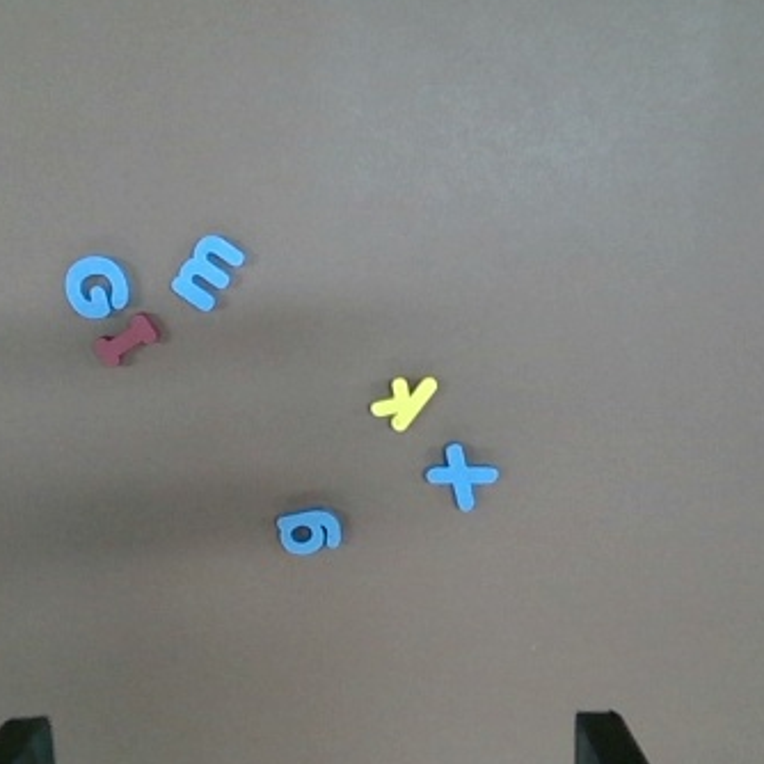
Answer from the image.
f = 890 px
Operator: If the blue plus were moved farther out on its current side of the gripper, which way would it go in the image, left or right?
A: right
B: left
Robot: A
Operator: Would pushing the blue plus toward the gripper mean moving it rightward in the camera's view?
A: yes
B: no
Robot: B
